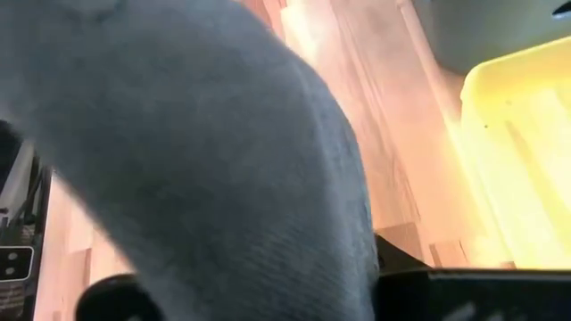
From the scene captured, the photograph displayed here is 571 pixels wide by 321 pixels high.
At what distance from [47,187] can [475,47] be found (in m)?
0.578

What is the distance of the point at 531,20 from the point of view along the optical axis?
19.0 cm

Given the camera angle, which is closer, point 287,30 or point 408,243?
point 408,243

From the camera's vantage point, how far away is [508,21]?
0.193m

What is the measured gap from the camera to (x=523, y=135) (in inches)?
9.88

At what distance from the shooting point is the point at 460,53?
245mm

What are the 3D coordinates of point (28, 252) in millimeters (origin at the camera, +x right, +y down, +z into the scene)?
(-358, 125, 391)

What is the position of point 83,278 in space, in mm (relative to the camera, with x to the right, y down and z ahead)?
(-267, 151, 369)

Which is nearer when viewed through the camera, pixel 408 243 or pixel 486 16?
pixel 486 16

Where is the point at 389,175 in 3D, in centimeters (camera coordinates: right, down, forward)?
(9.5, 1.4, 28.2)

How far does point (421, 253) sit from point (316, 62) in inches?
9.26

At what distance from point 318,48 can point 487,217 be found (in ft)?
0.823

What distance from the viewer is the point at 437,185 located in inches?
10.41

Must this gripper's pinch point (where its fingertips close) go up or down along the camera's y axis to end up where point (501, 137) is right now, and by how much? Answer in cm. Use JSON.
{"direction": "up", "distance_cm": 3.9}

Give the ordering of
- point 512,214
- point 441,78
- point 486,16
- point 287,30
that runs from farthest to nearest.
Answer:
point 287,30, point 441,78, point 512,214, point 486,16

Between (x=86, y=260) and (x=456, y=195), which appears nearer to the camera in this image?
(x=456, y=195)

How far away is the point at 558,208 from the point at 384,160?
13.8 centimetres

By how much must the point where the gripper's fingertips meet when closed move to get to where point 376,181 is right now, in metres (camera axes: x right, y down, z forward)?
(0.073, 0.001, 0.176)

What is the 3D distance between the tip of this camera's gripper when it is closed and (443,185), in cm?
20.0

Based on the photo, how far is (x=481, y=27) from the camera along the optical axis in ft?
0.669

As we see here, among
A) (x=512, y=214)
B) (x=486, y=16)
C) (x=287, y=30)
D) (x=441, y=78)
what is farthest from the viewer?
(x=287, y=30)

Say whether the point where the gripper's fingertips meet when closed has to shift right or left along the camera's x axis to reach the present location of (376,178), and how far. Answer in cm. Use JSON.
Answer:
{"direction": "right", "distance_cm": 7.3}

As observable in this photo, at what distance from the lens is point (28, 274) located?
38.5cm

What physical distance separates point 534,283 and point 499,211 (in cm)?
25.3

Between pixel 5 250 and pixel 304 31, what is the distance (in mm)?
476

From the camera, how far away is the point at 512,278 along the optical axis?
0.116ft

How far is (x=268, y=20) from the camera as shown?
0.391 meters
